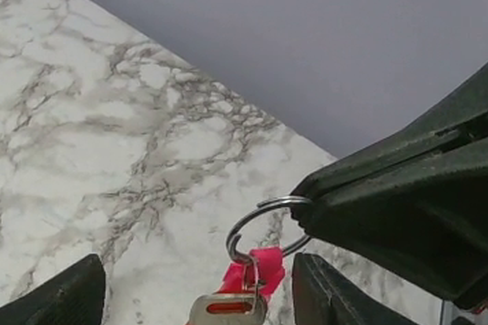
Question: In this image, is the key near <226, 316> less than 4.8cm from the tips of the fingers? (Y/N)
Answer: Y.

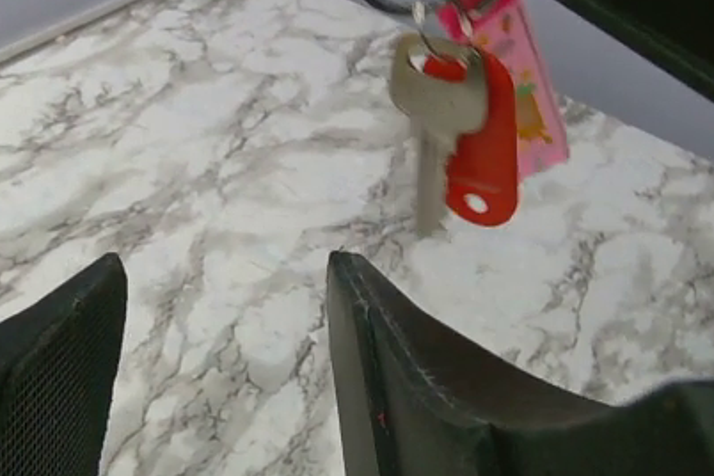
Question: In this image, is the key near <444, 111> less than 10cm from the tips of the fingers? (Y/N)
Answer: Y.

